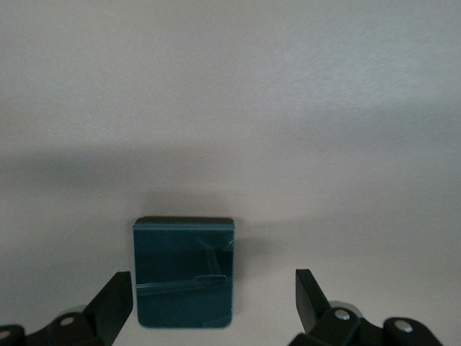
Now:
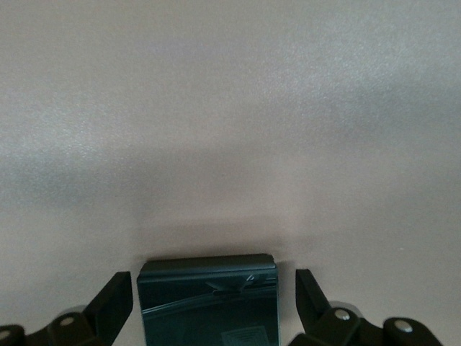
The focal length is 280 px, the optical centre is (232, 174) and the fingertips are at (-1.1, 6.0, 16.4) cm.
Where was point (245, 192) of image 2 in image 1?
[217, 171]
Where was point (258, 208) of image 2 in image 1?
[226, 184]
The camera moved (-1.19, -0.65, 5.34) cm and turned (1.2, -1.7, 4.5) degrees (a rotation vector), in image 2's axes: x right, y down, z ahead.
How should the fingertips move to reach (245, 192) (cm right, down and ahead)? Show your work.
Same point in image 1: (217, 171)
Lens distortion: small
Without the rotation = (217, 171) rotated by (-1.2, 1.7, -4.5) degrees = (225, 178)
Parallax in x = 225 - 245 = -20 px
Pixels from centre = 225 - 232 = -7 px
Depth = (focal length * move right - pixels from centre * move ahead) / parallax = (280 * (-1.19) - (-7) * 5.34) / (-20) = (-333.2 - (-37.38)) / (-20) = -295.82 / (-20) = 14.8 cm
Right of the camera = (x - centre x) * depth / focal length = (245 - 232) * 14.8 / 280 = 0.7 cm
Down from the camera = (y - centre y) * depth / focal length = (192 - 174) * 14.8 / 280 = 1.0 cm
From the fingertips = (right, down, depth) - fingertips = (0.7, 1.0, 14.8) - (-1.1, 6.0, 16.4) = (1.8, -5.0, -1.6) cm
If I closed now, would that point be between the fingertips? no
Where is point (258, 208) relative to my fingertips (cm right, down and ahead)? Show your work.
Same point in image 1: (226, 184)
Lens distortion: small
Without the rotation = (226, 184) rotated by (-1.2, 1.7, -4.5) degrees = (235, 190)
Parallax in x = 235 - 258 = -23 px
Pixels from centre = 235 - 232 = 3 px
Depth = (focal length * move right - pixels from centre * move ahead) / parallax = (280 * (-1.19) - 3 * 5.34) / (-23) = (-333.2 - 16.02) / (-23) = -349.22 / (-23) = 15.2 cm
Right of the camera = (x - centre x) * depth / focal length = (258 - 232) * 15.2 / 280 = 1.4 cm
Down from the camera = (y - centre y) * depth / focal length = (208 - 174) * 15.2 / 280 = 1.8 cm
From the fingertips = (right, down, depth) - fingertips = (1.4, 1.8, 15.2) - (-1.1, 6.0, 16.4) = (2.5, -4.2, -1.2) cm
If I closed now, would that point be between the fingertips? no
